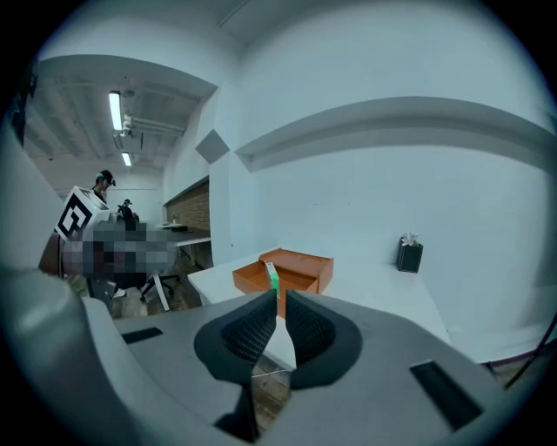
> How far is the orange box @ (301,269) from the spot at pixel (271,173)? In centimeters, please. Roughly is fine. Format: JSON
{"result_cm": 84}
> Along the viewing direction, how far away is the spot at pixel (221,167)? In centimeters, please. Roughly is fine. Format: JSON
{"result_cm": 116}
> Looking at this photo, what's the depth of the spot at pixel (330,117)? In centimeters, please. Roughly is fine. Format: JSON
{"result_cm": 62}
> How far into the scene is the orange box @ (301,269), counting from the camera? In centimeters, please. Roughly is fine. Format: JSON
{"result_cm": 46}
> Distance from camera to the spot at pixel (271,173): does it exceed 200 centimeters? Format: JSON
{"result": false}
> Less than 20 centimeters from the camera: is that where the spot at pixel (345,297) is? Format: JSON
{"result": false}
